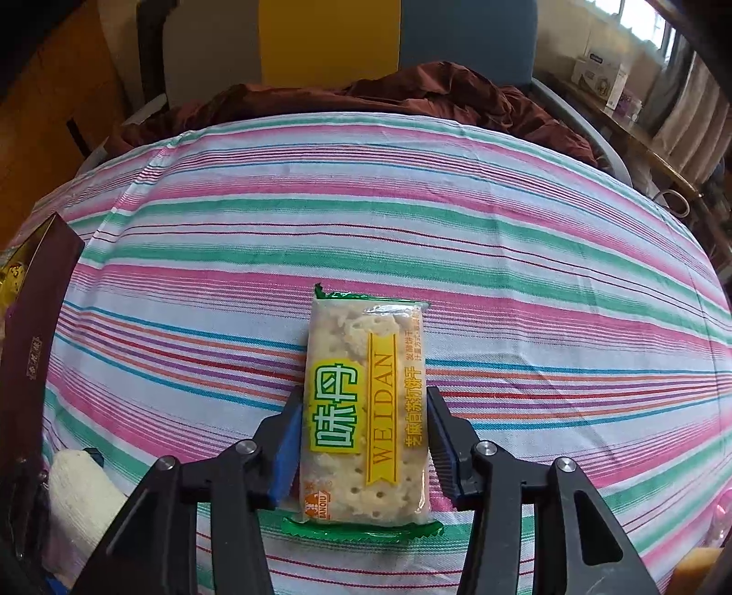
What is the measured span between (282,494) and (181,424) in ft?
0.256

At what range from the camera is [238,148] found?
0.212m

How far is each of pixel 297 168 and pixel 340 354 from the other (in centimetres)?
16.0

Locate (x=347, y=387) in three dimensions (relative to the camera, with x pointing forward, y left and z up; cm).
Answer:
(10.4, 0.6, -2.6)

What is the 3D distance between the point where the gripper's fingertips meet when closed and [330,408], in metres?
0.032

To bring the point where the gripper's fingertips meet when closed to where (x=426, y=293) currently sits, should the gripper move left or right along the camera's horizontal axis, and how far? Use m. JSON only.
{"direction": "right", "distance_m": 0.031}

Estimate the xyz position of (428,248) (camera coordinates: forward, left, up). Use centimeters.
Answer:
(15.9, -3.8, 4.2)

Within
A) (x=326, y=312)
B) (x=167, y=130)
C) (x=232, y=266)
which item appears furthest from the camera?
(x=167, y=130)

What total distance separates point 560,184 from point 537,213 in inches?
3.00

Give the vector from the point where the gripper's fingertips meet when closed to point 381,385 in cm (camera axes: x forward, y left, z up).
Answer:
(-2.3, -0.5, 1.2)

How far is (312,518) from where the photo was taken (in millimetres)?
85

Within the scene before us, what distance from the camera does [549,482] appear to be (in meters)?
0.061

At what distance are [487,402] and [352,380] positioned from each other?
0.218 feet

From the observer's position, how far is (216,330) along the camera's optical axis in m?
0.133

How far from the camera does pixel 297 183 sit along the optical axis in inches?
7.22

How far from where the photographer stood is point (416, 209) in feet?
0.566

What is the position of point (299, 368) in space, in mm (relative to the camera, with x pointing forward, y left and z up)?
(126, 30, -22)

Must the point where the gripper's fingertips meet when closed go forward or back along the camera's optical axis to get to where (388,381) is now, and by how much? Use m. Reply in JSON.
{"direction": "back", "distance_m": 0.022}

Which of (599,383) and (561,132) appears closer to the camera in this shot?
(599,383)

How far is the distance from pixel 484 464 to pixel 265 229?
0.550ft

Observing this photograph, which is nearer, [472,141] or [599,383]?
[599,383]

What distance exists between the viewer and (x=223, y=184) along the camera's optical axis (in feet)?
0.612

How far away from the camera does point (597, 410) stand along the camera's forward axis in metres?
0.114

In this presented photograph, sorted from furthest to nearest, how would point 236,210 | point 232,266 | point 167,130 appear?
point 167,130, point 236,210, point 232,266

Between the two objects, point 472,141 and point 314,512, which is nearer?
point 314,512

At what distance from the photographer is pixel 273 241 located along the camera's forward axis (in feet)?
0.520

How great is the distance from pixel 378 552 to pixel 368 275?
137mm
